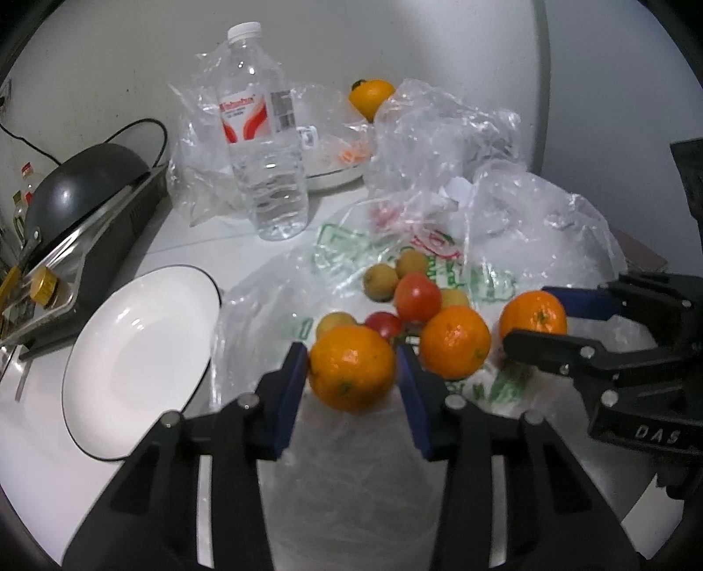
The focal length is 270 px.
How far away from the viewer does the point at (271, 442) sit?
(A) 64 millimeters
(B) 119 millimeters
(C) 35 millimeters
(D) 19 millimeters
A
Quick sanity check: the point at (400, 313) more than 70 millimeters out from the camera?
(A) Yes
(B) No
A
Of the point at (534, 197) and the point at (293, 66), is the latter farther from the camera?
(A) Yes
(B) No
A
